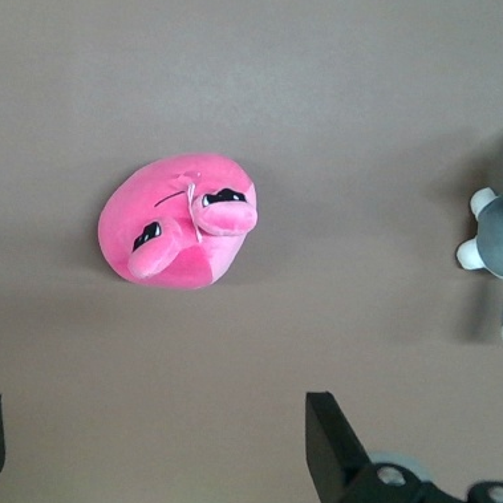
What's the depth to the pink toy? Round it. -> ~0.49 m.
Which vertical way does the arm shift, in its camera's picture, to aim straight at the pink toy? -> Up.
